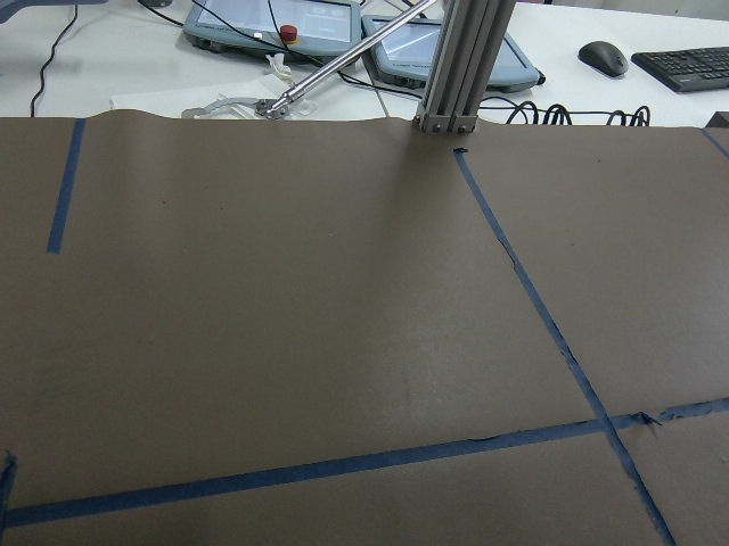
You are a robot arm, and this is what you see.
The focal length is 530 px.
**Depth-wise, the point at x=240, y=463 or the point at x=351, y=255: which comes first? Answer in JSON.**
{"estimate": "point at x=240, y=463"}

**Tell me the distance from the camera to the point at x=493, y=216. (Unit: m) A rough figure will do. Answer in JSON.**
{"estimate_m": 0.54}

**Which one is less deep in the scene, the point at x=320, y=54 or the point at x=628, y=381? Answer in JSON.**
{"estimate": "point at x=628, y=381"}

**Can you tell how much farther the camera is from the point at x=120, y=73 than from the point at x=543, y=229 (m)? A rough figure will do. Answer in JSON.**
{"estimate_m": 0.25}

